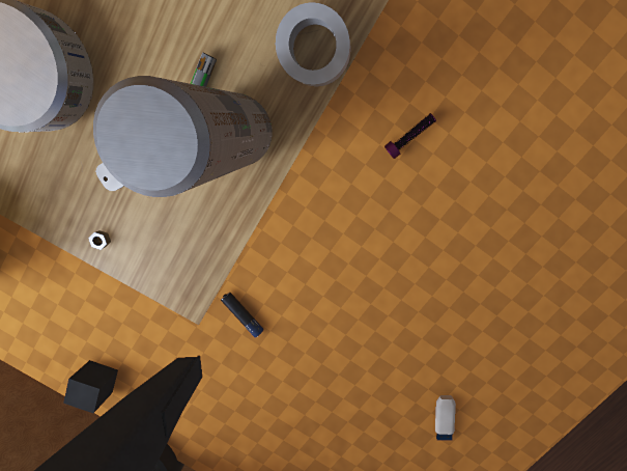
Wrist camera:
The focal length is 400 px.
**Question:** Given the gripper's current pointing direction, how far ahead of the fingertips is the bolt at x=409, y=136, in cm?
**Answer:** 21.5

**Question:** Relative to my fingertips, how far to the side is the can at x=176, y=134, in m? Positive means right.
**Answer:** -0.092

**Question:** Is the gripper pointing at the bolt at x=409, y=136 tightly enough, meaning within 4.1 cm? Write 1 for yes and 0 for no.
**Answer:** 0

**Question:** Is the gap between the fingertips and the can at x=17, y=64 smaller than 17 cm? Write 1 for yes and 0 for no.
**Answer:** 0

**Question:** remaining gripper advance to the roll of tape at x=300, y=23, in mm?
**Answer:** 211

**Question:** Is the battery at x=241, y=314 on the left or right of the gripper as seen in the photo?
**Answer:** left

